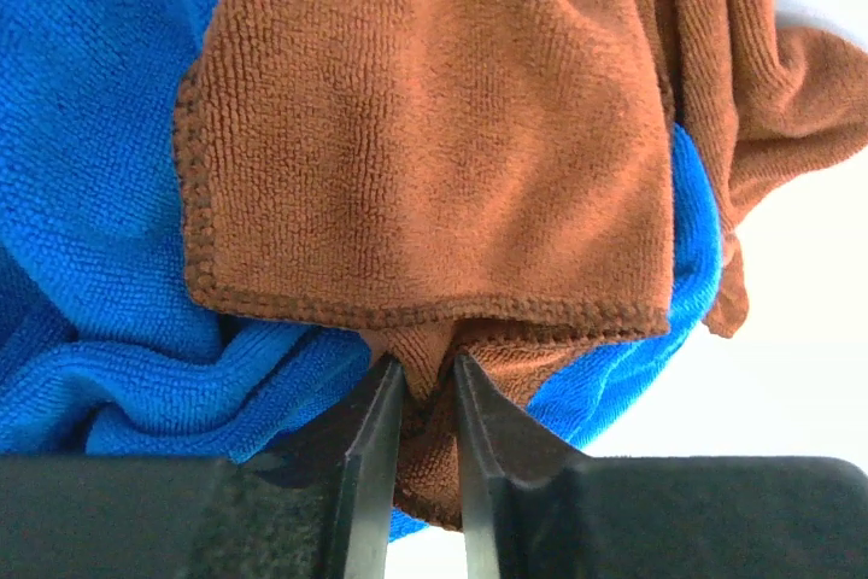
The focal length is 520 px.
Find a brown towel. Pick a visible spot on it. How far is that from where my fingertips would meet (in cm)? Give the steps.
Where the fingertips would meet: pixel (427, 363), depth ≈ 14.9 cm
Brown towel: pixel (421, 141), depth ≈ 11.7 cm
Ahead = object depth − fingertip depth = 11.7 − 14.9 = -3.2 cm
Right of the fingertips ≈ -0.1 cm
Down from the fingertips ≈ -5.4 cm
Straight-line distance = √(ahead² + right² + down²) = √((-3.2)² + (-0.1)² + (-5.4)²) = 6.3 cm
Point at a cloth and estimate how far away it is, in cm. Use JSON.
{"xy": [585, 397], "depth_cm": 16.0}
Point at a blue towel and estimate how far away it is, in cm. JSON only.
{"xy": [81, 362], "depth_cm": 10.5}
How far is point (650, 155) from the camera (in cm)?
13.6
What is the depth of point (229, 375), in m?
0.11
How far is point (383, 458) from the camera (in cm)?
8.1
